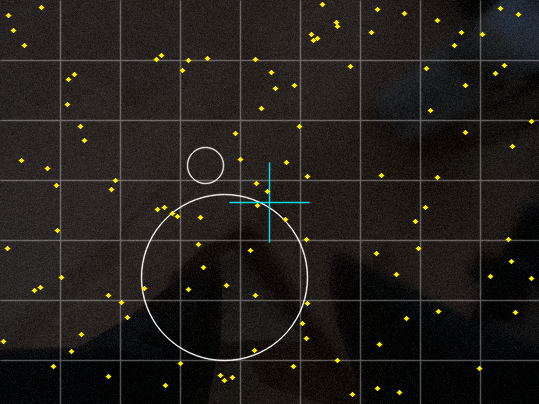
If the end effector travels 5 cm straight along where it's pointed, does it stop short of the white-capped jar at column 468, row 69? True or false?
True
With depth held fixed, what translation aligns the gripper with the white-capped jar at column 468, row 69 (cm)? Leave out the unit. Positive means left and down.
-12.4, -5.9
